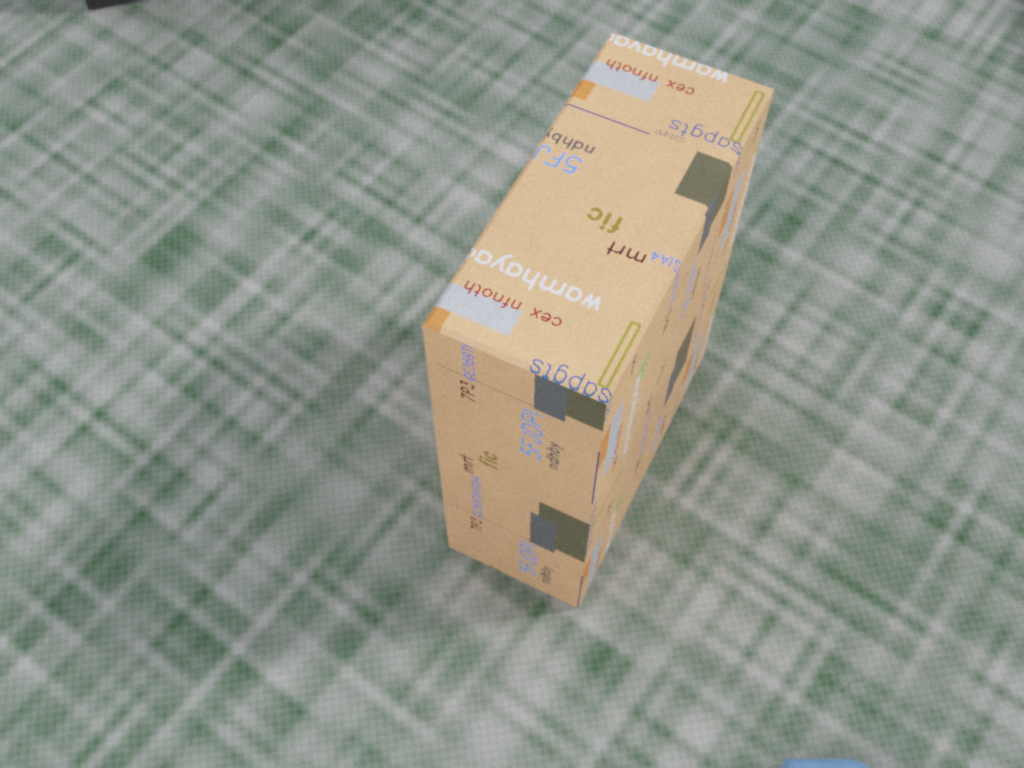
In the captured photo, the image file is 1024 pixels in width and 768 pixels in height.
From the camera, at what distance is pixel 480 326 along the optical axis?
17.9 centimetres

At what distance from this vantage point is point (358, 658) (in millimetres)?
244

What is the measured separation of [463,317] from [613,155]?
1.59 inches

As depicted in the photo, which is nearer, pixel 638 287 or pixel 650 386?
pixel 638 287

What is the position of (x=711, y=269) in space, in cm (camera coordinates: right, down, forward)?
(3.8, -2.2, 22.6)

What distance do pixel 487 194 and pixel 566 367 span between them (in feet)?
0.46

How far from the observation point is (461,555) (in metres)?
0.26

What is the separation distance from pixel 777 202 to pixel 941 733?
0.14 meters

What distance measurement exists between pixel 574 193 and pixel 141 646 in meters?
0.13

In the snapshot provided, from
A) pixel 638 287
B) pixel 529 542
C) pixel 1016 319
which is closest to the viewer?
pixel 638 287

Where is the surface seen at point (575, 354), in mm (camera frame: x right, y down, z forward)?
(9, -4, 177)

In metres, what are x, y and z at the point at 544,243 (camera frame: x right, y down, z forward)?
(0.005, -0.022, 0.187)

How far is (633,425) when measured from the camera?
0.21 meters

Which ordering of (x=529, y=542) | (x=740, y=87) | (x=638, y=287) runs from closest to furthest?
(x=638, y=287)
(x=740, y=87)
(x=529, y=542)

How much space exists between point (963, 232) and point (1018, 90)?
55 mm

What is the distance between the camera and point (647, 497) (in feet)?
0.86

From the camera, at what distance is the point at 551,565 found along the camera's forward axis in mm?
236

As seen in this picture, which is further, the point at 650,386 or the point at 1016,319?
the point at 1016,319

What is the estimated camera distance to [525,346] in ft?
0.58

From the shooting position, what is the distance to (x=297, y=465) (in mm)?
266

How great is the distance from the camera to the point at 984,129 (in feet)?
1.04

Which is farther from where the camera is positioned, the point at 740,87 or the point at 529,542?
the point at 529,542

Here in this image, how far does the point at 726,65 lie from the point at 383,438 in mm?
147
